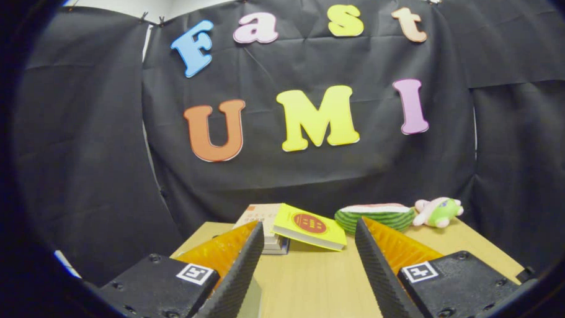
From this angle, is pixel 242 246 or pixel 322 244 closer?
pixel 242 246

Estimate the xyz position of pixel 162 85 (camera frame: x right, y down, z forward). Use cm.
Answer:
(-74.8, -48.6, 100.7)

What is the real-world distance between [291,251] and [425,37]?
4.816 ft

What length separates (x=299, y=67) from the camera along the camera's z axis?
921mm

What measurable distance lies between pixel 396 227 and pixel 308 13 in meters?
1.291

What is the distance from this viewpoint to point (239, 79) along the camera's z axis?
96.7cm

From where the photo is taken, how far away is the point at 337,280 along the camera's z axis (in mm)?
483

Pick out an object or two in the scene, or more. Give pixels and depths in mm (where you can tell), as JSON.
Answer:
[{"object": "yellow booklet", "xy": [322, 232], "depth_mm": 660}, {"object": "watermelon cushion", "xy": [376, 217]}, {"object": "bare wooden table", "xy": [314, 299]}, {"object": "small plush toy", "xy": [438, 210], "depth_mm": 565}, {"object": "pale slab", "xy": [247, 305]}]

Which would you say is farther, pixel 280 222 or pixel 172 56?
pixel 172 56

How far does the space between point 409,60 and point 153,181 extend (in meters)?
1.658

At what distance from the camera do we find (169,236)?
3.364ft

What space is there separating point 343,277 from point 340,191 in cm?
52.2

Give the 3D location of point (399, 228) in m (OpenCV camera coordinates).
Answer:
(0.404, 0.297, 0.602)

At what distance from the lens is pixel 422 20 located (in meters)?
0.748

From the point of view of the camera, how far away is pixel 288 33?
903 millimetres

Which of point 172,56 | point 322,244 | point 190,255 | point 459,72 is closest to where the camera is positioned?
point 190,255

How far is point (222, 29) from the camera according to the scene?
936 mm

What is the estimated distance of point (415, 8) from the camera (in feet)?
2.406
